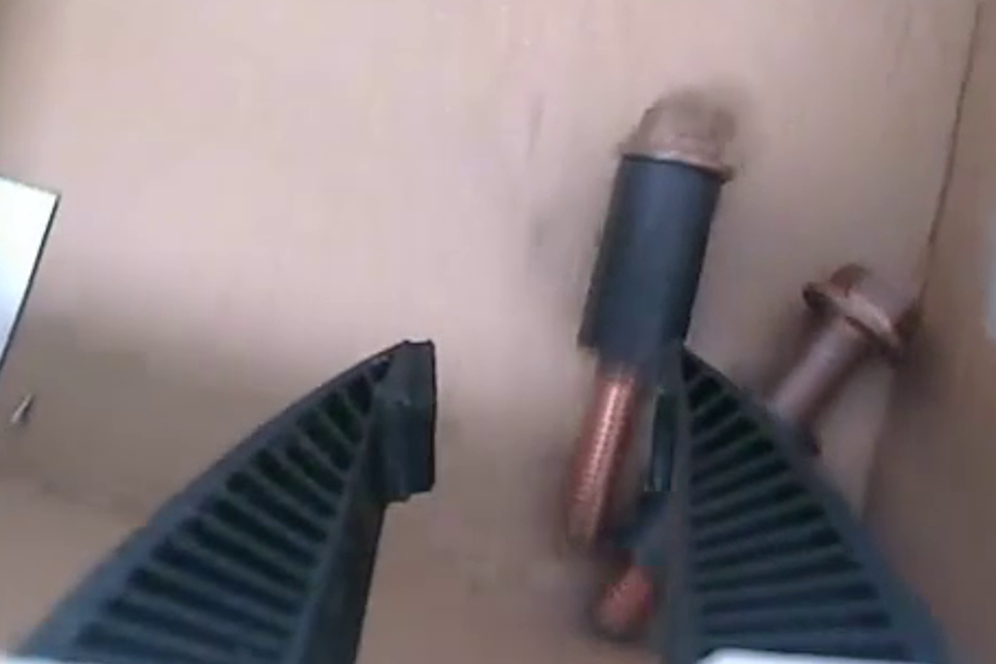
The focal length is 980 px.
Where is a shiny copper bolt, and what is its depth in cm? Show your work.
Location: (610, 420)
Edge pixels: (574, 543), (624, 368)
Apparent size = sqrt((624 - 574)^2 + (543 - 368)^2) = 182 px
Physical size ≈ 3.2 cm
Distance = focal length * physical size / apparent size = 980 * 3.2 / 182 = 17.2 cm
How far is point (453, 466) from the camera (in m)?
0.175
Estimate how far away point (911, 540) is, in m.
0.155
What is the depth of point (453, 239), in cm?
17.9
